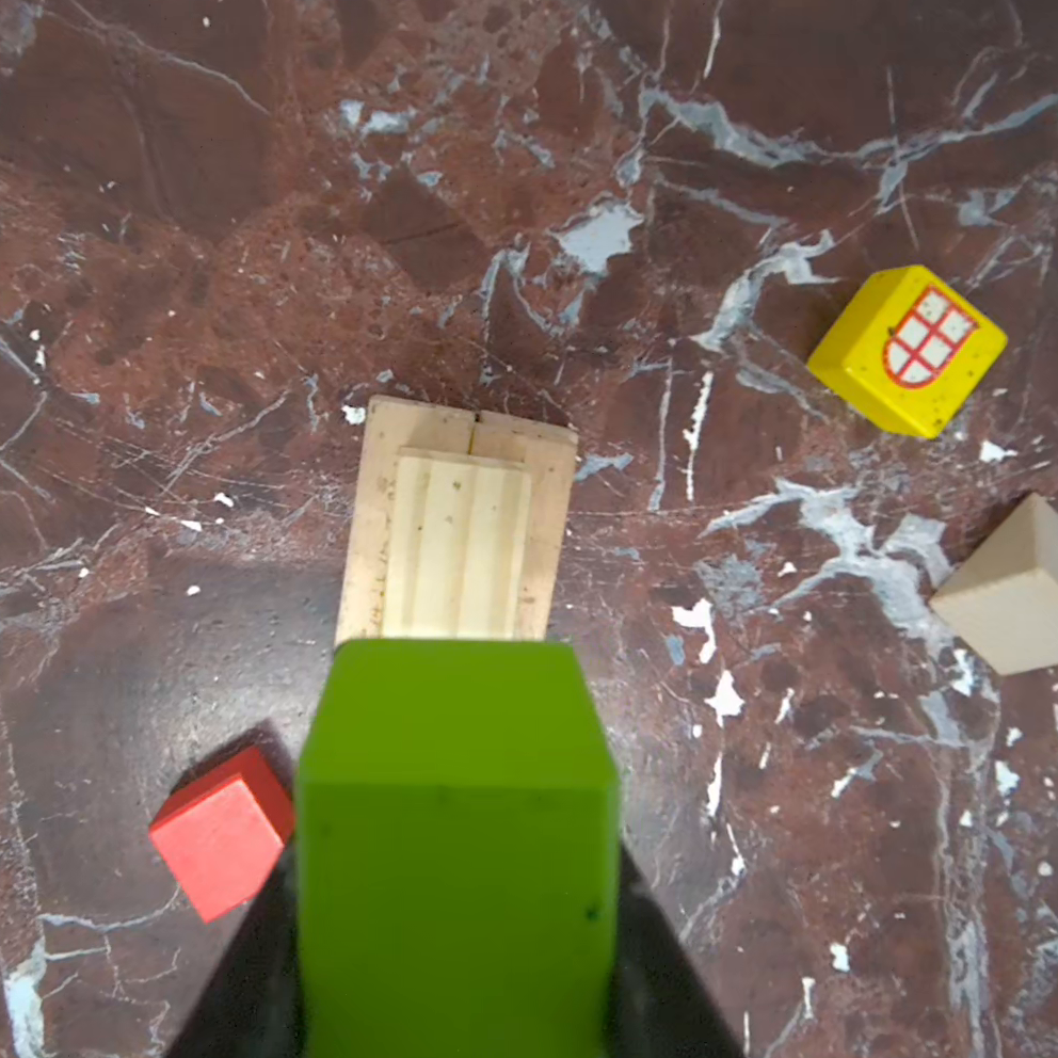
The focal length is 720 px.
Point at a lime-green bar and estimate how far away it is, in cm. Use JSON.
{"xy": [460, 783], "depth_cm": 6.7}
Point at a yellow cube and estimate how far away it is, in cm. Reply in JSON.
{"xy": [908, 351], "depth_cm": 17.3}
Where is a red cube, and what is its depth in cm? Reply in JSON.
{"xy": [225, 822], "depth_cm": 19.2}
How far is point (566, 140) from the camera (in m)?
0.187
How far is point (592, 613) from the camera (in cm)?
20.1
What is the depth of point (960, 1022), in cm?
21.2
